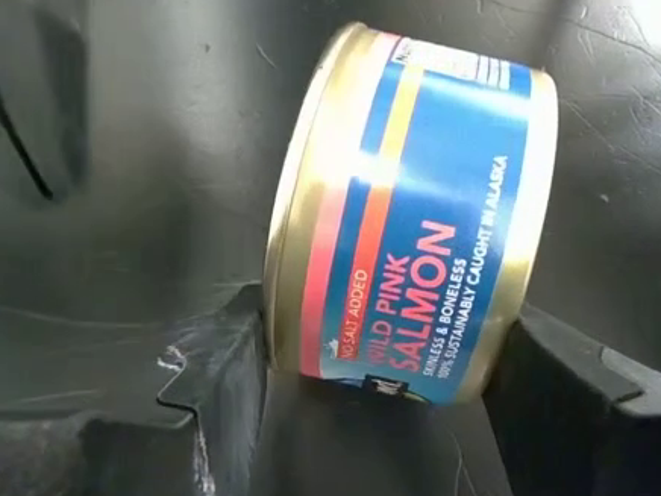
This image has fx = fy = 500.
How wide is the salmon tin seen at (x=411, y=217) from the gripper's point of view?
A) 45 mm
B) 78 mm
C) 26 mm

A

How long does the salmon tin seen at (x=411, y=217) measure from end to end?
A) 111 mm
B) 66 mm
C) 40 mm

B

